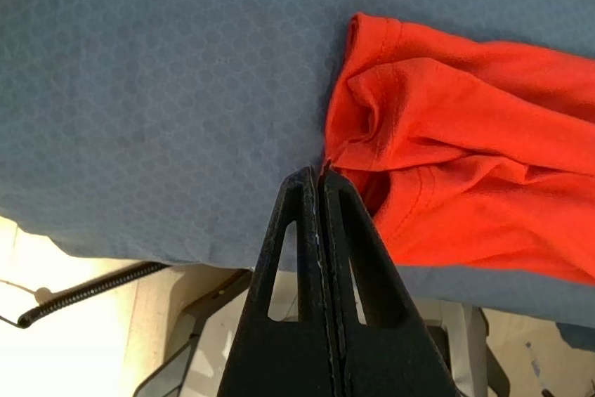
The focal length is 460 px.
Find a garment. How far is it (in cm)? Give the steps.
Location: (527, 171)
Edges: (515, 271), (558, 52)
Size in the image = sqrt((558 - 515)**2 + (271 - 52)**2) = 223 px
True size ~ 12.8 cm
Distance = focal length * true size / size in the image = 460 * 12.8 / 223 = 26.4 cm
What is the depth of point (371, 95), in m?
0.209
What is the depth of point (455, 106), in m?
0.222
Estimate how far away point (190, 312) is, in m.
0.666
